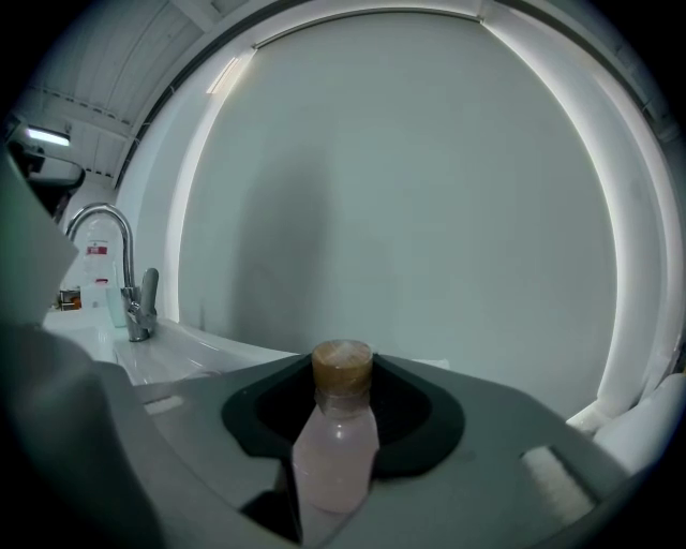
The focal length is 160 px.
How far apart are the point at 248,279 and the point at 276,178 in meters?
0.247

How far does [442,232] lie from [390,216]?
0.096 meters

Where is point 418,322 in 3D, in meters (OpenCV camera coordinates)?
(0.126, 0.084, 0.255)

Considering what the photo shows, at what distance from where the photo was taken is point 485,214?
0.240 m

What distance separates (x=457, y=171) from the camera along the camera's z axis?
9.91 inches

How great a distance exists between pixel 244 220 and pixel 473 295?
0.511 m

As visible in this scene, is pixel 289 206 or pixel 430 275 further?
pixel 289 206

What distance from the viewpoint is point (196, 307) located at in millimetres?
390

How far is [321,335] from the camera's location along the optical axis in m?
0.295

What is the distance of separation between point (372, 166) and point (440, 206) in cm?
15.2

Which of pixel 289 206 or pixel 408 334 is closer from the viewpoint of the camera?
pixel 408 334

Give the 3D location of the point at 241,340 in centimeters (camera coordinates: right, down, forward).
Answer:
(-25.1, 16.6, 34.3)

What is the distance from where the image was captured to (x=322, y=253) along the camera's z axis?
0.301m

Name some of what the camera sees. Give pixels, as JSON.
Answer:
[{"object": "bottle", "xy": [333, 450]}]

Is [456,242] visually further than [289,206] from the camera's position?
No

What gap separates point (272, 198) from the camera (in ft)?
1.102

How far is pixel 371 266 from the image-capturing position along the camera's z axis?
0.279 m

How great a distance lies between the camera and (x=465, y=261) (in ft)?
0.803
